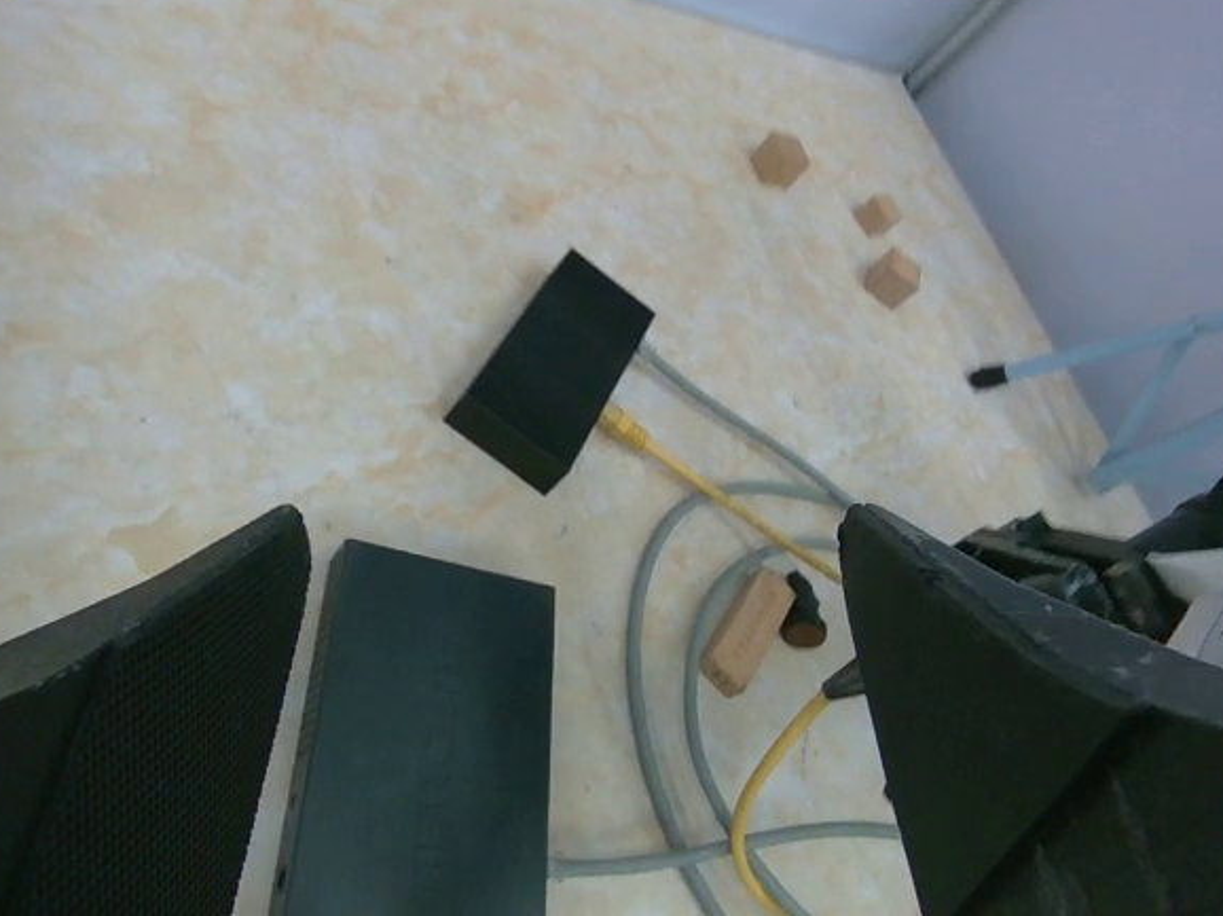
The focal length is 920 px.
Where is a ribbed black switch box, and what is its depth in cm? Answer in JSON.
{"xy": [525, 409], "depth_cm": 46.4}
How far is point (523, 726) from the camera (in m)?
0.383
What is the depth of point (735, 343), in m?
0.617
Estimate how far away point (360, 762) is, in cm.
34.3
